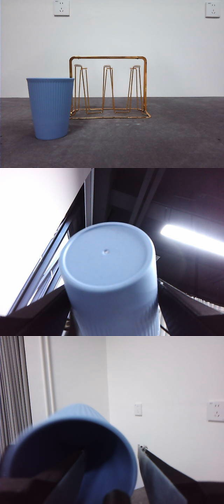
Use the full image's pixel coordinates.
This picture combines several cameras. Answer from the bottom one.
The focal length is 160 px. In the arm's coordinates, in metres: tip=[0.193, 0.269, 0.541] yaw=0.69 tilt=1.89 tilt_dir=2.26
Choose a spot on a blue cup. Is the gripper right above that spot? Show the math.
Blue cup: pixel (88, 441)
Going straight down, the gripper lands at: (115, 459)
Gap right in the picture ≈ -0.030 m
Gap up in the picture ≈ 0.052 m
Picture right, in the arm's axes = (cos(yaw), sin(yaw)) = (cos(0.69), sin(0.69)) = (0.771, 0.637)
Picture up, in the arm's axes = (-sin(yaw), cos(yaw)) = (-0.637, 0.771)
Move = gap right · picture right + gap up · picture up = -0.030 · (0.771, 0.637) + 0.052 · (-0.637, 0.771) = (-0.056, 0.021) m
New position = tip + move = (0.193, 0.269) + (-0.056, 0.021) = (0.137, 0.290) m
Length of the move = √((-0.056)² + 0.021²) = 0.060 m
Lined up (within 0.02 m)? 0.060 ≥ 0.02, so no
